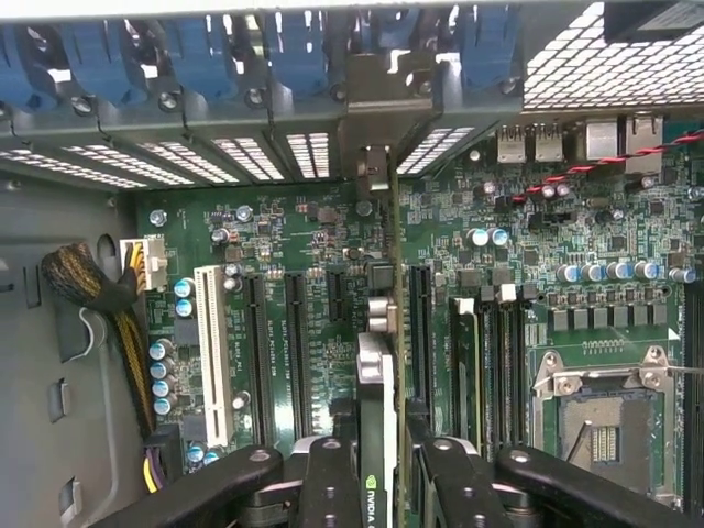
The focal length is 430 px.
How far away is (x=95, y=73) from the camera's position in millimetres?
90

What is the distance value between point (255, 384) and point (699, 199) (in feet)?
0.810

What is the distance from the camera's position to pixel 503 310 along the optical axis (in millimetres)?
217

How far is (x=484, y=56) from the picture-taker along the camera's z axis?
9.4 cm

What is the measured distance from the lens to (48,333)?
0.504 ft

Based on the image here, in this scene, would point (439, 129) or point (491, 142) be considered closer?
point (439, 129)

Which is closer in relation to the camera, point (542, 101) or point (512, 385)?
point (542, 101)

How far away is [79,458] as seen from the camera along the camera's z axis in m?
0.167

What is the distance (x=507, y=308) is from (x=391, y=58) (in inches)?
5.87

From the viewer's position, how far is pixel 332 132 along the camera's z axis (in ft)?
0.394

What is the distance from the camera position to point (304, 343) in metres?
0.217

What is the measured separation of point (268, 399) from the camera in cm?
21.8

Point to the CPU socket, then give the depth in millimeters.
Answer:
(598,422), 225 millimeters

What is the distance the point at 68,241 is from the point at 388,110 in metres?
0.137

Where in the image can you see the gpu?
(376, 370)

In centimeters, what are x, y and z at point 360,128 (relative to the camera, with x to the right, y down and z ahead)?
(0.3, -3.8, 11.5)

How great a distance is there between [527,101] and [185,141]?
12.9 centimetres

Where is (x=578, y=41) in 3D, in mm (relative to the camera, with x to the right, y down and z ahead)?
(61, -61, 115)

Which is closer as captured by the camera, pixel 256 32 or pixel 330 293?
pixel 256 32
